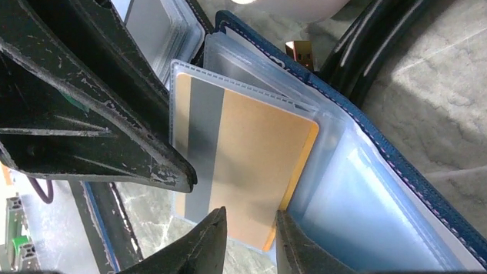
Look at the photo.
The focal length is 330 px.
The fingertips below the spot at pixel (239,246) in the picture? No.
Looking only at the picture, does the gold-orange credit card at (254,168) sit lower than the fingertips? No.
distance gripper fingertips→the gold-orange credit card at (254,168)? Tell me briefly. 2.7 cm, roughly.
